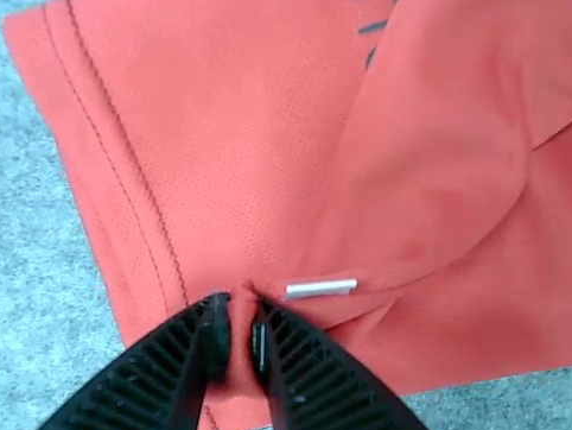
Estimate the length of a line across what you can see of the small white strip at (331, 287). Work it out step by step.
Physical size ≈ 1.8 cm
Endpoints: (287, 292), (356, 285)
Size in pixels = sqrt((356 - 287)^2 + (292 - 285)^2) = 69 px
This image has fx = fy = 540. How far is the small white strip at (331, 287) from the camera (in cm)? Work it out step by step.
Distance from the camera = focal length * physical size / size in pixels = 540 * 1.8 / 69 = 14.1 cm
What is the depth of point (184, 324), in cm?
12.2
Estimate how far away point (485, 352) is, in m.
0.15
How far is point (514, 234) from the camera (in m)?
0.14
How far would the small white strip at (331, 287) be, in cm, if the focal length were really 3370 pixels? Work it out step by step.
Distance from the camera = focal length * physical size / size in pixels = 3370 * 1.8 / 69 = 87.9 cm
